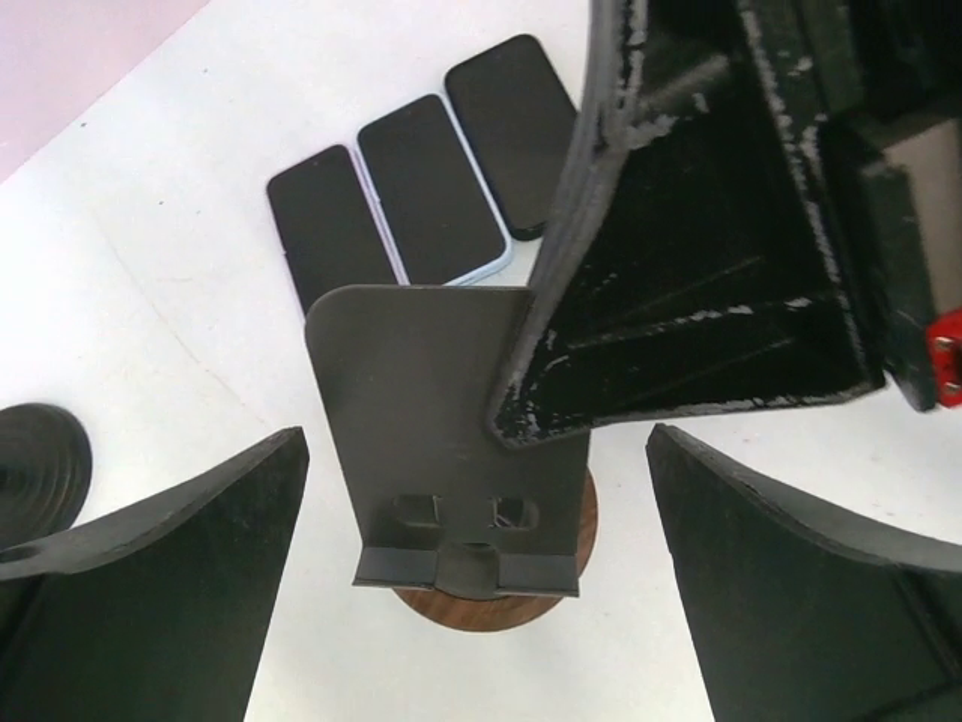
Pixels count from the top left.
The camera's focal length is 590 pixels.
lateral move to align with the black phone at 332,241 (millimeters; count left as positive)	107
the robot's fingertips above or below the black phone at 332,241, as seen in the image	below
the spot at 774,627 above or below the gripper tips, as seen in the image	below
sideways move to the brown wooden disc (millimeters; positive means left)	-9
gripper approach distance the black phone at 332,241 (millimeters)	254
